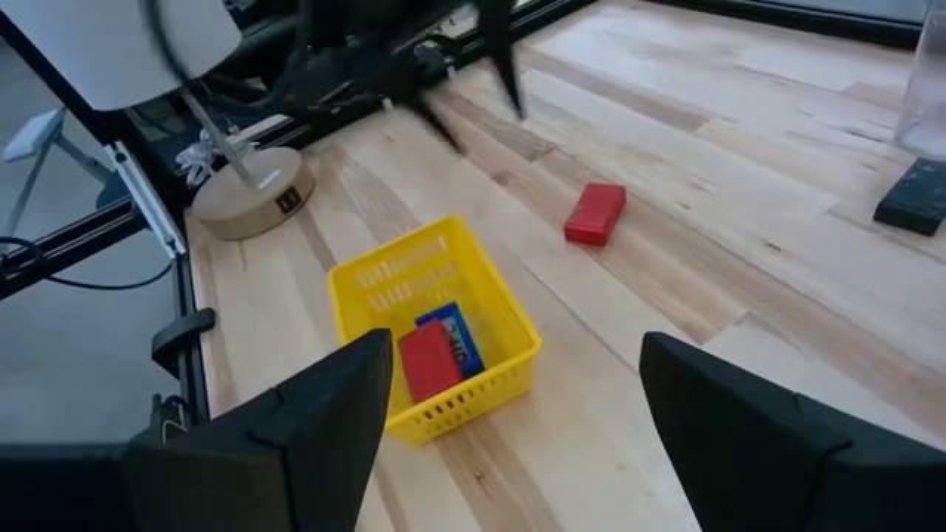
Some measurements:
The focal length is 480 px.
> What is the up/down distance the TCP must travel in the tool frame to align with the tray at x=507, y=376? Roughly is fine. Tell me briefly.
Approximately 4 in down.
